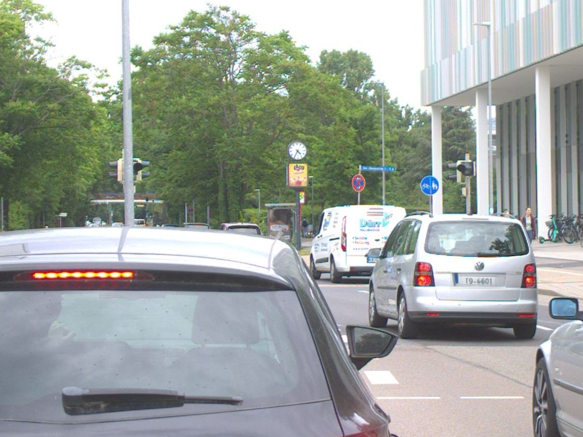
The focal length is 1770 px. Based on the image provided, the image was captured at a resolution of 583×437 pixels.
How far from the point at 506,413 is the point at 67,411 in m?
9.97

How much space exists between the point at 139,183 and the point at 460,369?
24.7 m

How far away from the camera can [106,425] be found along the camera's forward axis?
4123 mm

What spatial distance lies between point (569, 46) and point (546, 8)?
14.7 feet

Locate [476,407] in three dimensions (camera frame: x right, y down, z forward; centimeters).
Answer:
(148, 151, 1419)

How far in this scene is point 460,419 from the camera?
13.3 meters

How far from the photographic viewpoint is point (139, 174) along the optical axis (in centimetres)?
4213

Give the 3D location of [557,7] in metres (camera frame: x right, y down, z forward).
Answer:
(11.60, -9.12, 77.34)

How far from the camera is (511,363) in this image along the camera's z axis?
18598 mm

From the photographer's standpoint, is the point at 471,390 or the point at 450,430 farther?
the point at 471,390

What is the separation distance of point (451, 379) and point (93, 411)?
1295cm

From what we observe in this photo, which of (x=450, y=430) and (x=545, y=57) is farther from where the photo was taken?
(x=545, y=57)

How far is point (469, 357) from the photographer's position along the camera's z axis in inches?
767

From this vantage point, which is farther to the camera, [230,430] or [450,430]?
[450,430]

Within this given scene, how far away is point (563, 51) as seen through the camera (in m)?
76.4

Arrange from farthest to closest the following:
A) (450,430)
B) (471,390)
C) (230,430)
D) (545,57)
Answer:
(545,57) → (471,390) → (450,430) → (230,430)

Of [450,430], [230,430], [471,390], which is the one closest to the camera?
[230,430]

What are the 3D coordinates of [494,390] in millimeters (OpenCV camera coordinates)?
(1798, 1517, 15676)

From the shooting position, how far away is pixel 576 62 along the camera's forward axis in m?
80.2

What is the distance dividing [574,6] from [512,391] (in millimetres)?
60247

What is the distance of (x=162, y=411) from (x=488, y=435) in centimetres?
828

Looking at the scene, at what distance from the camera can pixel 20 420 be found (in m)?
4.18

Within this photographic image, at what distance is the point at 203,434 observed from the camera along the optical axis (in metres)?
4.11
